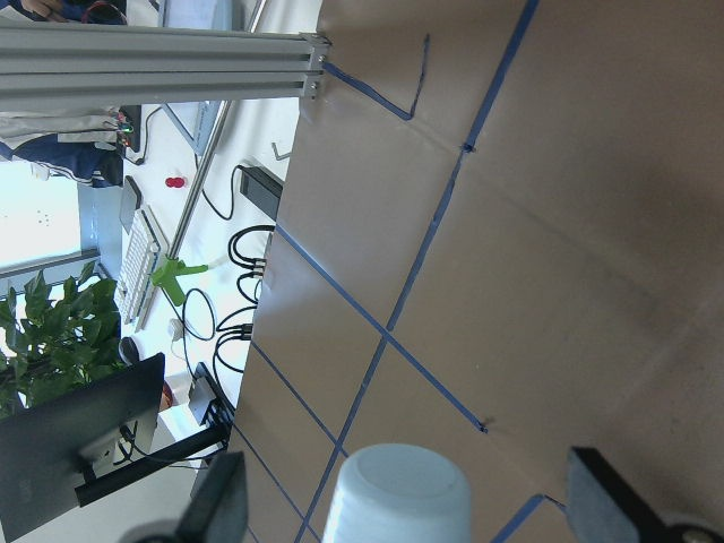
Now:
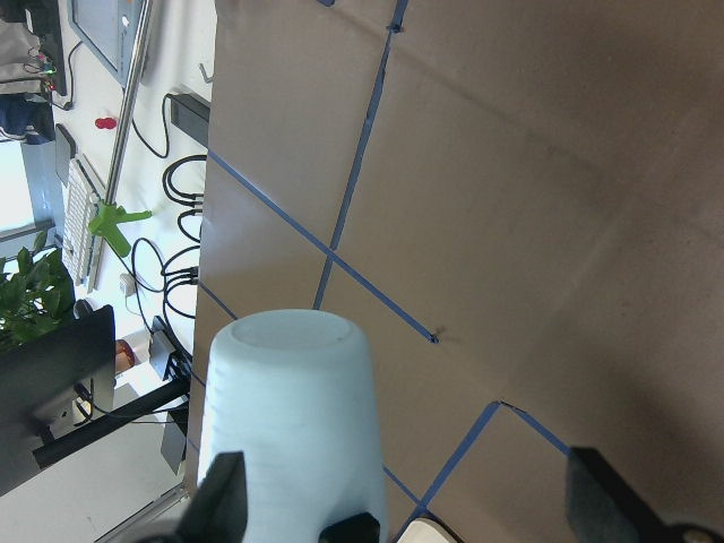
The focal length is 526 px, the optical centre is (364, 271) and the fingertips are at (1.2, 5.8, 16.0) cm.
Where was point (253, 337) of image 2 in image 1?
[376, 477]
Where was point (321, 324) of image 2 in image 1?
[431, 467]
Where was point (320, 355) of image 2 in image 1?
[435, 506]
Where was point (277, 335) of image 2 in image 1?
[395, 480]
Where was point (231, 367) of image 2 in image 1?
[357, 501]
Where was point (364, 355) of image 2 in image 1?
[467, 503]
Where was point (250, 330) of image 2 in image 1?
[372, 468]
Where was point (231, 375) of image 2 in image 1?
[357, 509]
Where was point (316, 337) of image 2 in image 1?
[430, 483]
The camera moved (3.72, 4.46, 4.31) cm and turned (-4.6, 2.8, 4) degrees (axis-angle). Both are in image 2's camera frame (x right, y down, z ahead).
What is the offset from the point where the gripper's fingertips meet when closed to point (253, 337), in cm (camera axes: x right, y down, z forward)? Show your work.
In image 1: (376, 477)
Lens distortion: small
Corrected for the turn = (376, 477) rotated by (4.6, -2.8, -4) degrees = (363, 429)
Parallax in x = 363 − 253 = 110 px
Pixels from centre = 363 − 364 = -1 px
Depth = (focal length × move right − pixels from centre × move ahead) ÷ parallax = (526 × 3.72 − (-1) × 4.31) ÷ 110 = (1956.72 − (-4.31)) ÷ 110 = 1961.03 ÷ 110 = 17.8 cm
Right of the camera = (x − centre x) × depth ÷ focal length = (253 − 364) × 17.8 ÷ 526 = -3.8 cm
Down from the camera = (y − centre y) × depth ÷ focal length = (337 − 271) × 17.8 ÷ 526 = 2.2 cm
Offset = (right, down, depth) − fingertips = (-3.8, 2.2, 17.8) − (1.2, 5.8, 16.0) = (-5.0, -3.6, 1.8) cm
Between the fingers? no
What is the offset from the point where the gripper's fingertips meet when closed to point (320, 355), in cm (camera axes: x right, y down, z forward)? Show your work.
In image 1: (435, 506)
Lens distortion: small
Corrected for the turn = (435, 506) rotated by (4.6, -2.8, -4) degrees = (421, 451)
Parallax in x = 421 − 320 = 101 px
Pixels from centre = 421 − 364 = 57 px
Depth = (focal length × move right − pixels from centre × move ahead) ÷ parallax = (526 × 3.72 − 57 × 4.31) ÷ 101 = (1956.72 − 245.67) ÷ 101 = 1711.05 ÷ 101 = 16.9 cm
Right of the camera = (x − centre x) × depth ÷ focal length = (320 − 364) × 16.9 ÷ 526 = -1.4 cm
Down from the camera = (y − centre y) × depth ÷ focal length = (355 − 271) × 16.9 ÷ 526 = 2.7 cm
Offset = (right, down, depth) − fingertips = (-1.4, 2.7, 16.9) − (1.2, 5.8, 16.0) = (-2.6, -3.1, 0.9) cm
Between the fingers? no
